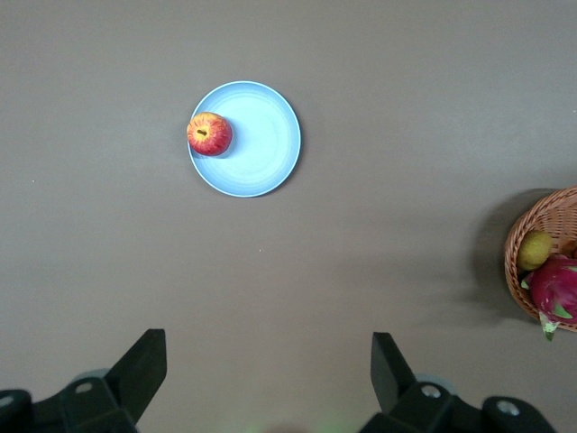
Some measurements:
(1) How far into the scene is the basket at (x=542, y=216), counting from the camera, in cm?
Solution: 59.0
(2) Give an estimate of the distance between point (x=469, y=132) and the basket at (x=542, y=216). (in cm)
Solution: 19.0
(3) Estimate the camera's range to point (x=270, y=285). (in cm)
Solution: 67.2
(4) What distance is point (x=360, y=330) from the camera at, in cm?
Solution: 67.6
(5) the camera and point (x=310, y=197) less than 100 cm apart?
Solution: Yes
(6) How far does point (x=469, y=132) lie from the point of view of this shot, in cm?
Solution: 61.5
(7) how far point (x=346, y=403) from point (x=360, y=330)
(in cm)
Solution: 15.8
